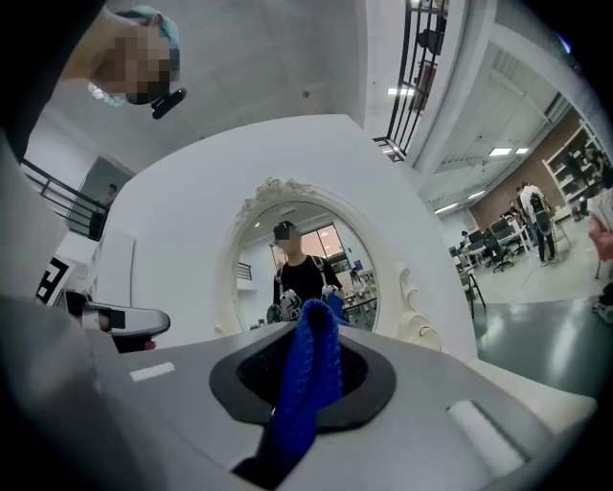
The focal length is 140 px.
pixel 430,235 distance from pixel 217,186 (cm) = 92.1
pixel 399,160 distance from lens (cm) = 236.2
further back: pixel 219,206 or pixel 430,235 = pixel 219,206
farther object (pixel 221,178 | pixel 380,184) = pixel 221,178
